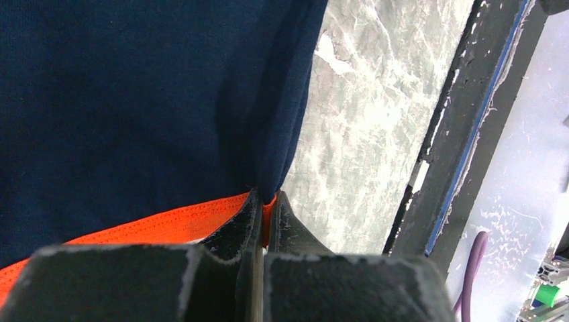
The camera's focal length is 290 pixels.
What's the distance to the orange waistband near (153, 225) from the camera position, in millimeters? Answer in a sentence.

From where the picture was taken, the orange waistband near (153, 225) is about 145 millimetres away.

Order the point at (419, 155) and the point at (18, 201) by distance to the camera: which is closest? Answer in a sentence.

Weighing the point at (419, 155) against the point at (18, 201) for camera distance, the nearer is the point at (18, 201).

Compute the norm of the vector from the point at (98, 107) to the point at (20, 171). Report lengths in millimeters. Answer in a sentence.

Measured point to point, the point at (98, 107) and the point at (20, 171) are 39 millimetres apart.

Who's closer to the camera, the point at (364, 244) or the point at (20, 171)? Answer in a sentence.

The nearer to the camera, of the point at (364, 244) and the point at (20, 171), is the point at (20, 171).

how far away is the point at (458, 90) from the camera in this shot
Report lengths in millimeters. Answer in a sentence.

The point at (458, 90) has a depth from the camera of 255 millimetres.

